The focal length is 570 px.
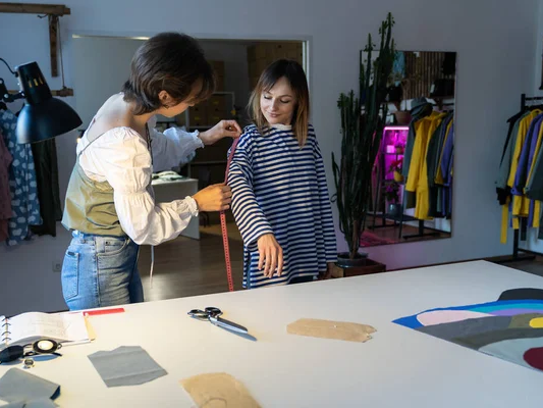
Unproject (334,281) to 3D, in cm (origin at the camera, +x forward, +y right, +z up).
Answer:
(169, 19, -23)

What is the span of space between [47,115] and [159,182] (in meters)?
2.61

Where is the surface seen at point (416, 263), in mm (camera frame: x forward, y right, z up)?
(4674, 1196, -492)

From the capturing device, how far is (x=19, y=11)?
336cm

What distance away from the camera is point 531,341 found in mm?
1205

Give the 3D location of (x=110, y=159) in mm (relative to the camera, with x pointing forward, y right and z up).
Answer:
(1443, -409, 113)

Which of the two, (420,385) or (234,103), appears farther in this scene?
(234,103)

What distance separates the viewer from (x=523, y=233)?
16.4 ft

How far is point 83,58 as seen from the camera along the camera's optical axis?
3564 millimetres

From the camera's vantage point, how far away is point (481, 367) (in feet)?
3.59

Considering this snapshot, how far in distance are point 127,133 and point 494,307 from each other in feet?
3.37

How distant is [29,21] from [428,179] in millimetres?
3142

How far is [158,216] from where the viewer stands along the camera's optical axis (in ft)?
4.88

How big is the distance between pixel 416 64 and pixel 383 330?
11.7ft

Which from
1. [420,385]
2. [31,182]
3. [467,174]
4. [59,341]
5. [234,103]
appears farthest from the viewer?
[467,174]

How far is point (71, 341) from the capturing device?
1.22 metres

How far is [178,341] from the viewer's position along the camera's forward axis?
1226mm

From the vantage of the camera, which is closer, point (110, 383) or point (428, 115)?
point (110, 383)

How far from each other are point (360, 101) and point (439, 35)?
965mm

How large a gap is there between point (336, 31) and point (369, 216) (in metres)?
1.41

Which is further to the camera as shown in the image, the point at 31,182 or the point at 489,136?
the point at 489,136

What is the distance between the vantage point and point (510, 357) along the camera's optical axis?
1.13 m

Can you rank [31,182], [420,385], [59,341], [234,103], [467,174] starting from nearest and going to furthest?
[420,385]
[59,341]
[31,182]
[234,103]
[467,174]
